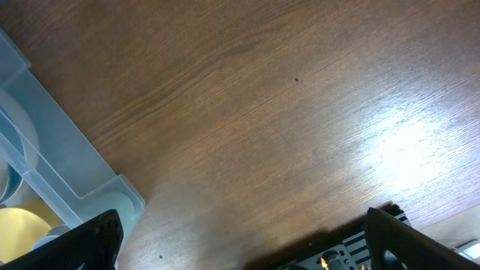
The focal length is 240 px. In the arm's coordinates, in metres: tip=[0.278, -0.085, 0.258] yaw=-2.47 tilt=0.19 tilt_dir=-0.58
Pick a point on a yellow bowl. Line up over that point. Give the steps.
Yellow bowl: at (24, 228)
Where the gripper would land: (250, 112)
Error right in the picture ≈ -0.330 m
Error up in the picture ≈ -0.169 m
Picture right, in the arm's axes = (cos(yaw), sin(yaw)) = (cos(-2.47), sin(-2.47)) = (-0.783, -0.622)
Picture up, in the arm's axes = (-sin(yaw), cos(yaw)) = (0.622, -0.783)
Move = error right · picture right + error up · picture up = -0.330 · (-0.783, -0.622) + (-0.169) · (0.622, -0.783) = (0.153, 0.338) m
Goal = tip + move = (0.278, -0.085) + (0.153, 0.338) = (0.431, 0.253) m
Distance to move = √(0.153² + 0.338²) = 0.371 m
Lined up before moving (within 0.02 m)? 0.371 ≥ 0.02, so no
